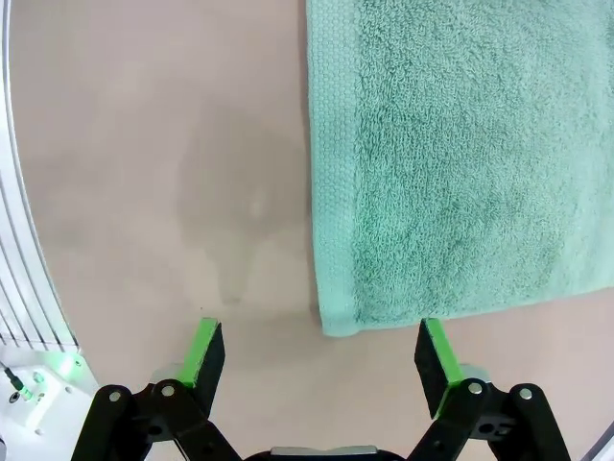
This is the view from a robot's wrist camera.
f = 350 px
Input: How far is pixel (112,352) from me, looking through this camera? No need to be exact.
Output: Estimated at 17 cm.
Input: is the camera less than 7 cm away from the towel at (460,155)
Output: no
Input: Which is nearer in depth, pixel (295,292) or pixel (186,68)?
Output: Should be pixel (186,68).
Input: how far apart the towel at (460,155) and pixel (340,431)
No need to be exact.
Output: They're about 18 cm apart.
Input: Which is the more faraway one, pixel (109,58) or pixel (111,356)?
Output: Pixel (111,356), by depth.
